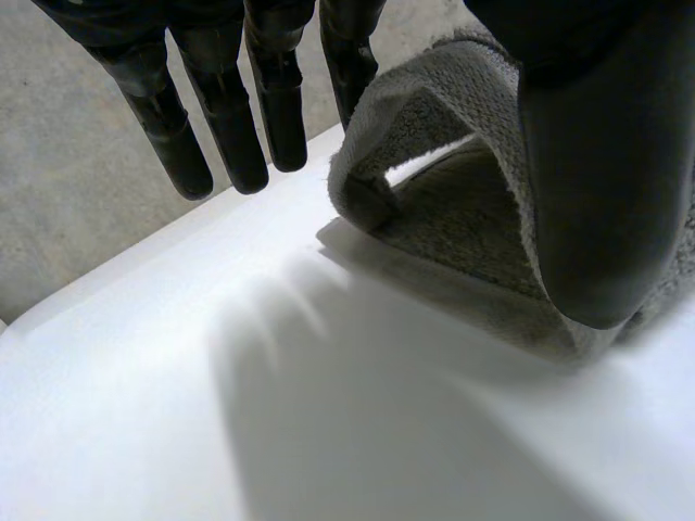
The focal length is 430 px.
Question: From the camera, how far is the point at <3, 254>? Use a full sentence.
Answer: The range from the camera to the point at <3, 254> is 52.4 centimeters.

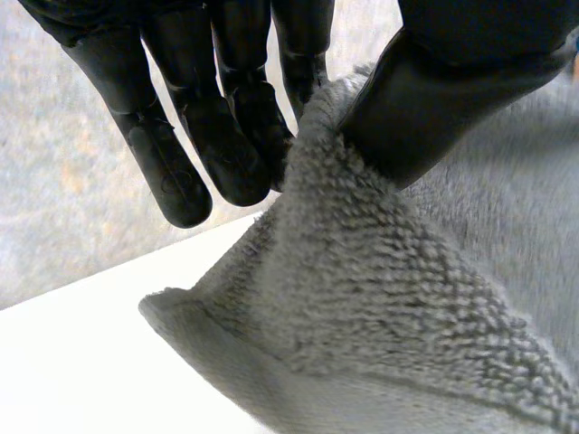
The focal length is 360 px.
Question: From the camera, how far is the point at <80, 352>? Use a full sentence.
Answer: The range from the camera to the point at <80, 352> is 36.0 centimeters.

